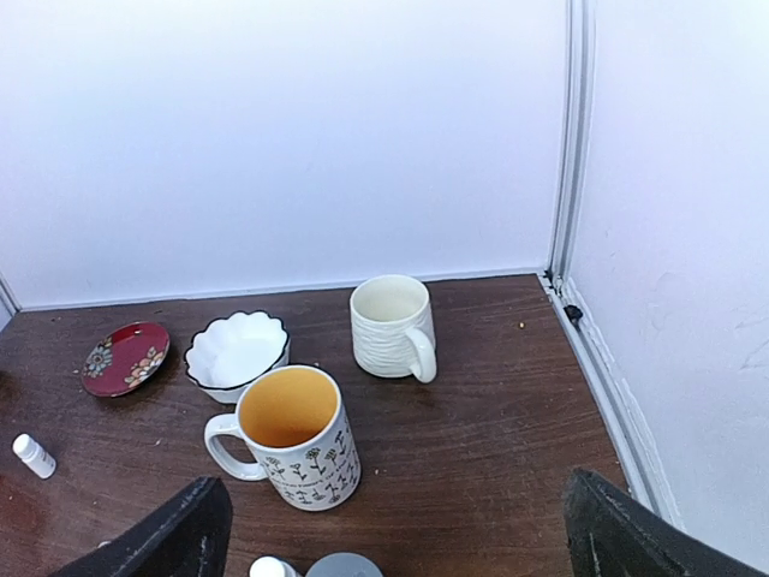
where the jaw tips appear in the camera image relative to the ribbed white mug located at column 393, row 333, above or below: below
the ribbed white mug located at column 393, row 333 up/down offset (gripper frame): down: 0.14 metres
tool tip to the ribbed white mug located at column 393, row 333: 0.34 metres
